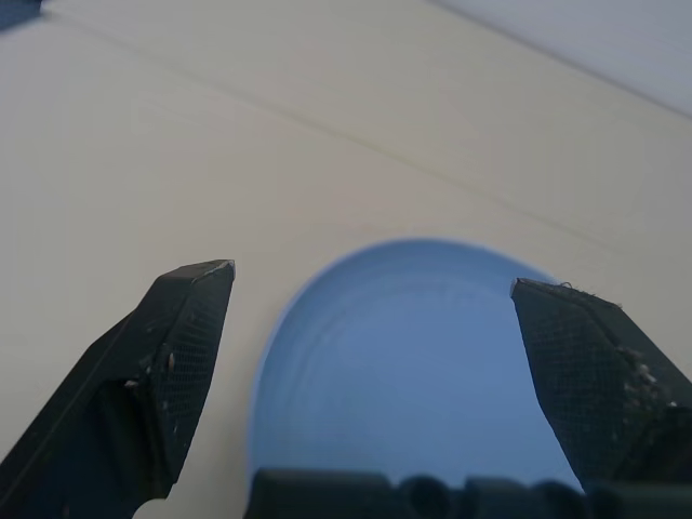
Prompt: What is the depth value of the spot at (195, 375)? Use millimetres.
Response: 77mm

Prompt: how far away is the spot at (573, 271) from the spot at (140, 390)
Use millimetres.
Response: 267mm

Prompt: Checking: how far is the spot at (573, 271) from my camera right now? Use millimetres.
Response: 264mm

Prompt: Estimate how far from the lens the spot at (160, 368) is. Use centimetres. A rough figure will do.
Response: 6cm

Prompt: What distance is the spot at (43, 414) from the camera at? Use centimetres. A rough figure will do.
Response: 6cm

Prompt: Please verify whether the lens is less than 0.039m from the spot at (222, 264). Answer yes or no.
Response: no

